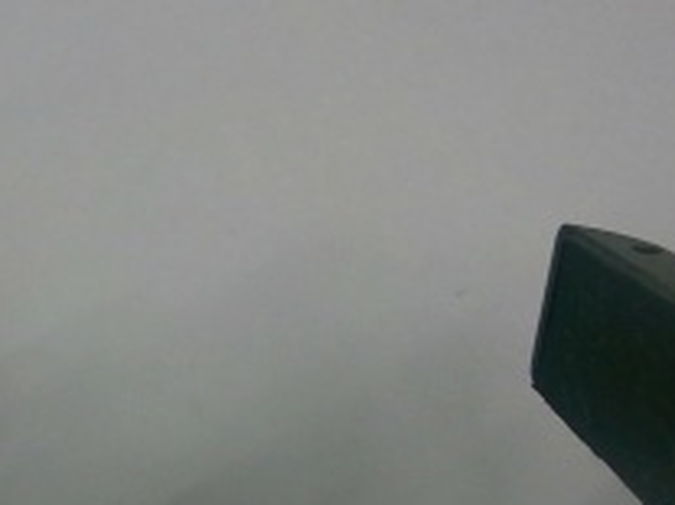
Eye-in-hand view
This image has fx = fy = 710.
The spot at pixel column 598, row 340 appears at a camera distance of 10 cm.
The spot at pixel column 634, row 83 lies at a distance from the spot at pixel column 373, row 112 of about 7 cm.
The real-world distance between the spot at pixel column 536, row 141 and the spot at pixel column 598, row 340 is approximately 10 cm.
In camera coordinates, the spot at pixel column 536, row 141 has a depth of 19 cm.
From the spot at pixel column 422, row 275 to the spot at pixel column 187, row 444 it is 6 cm.
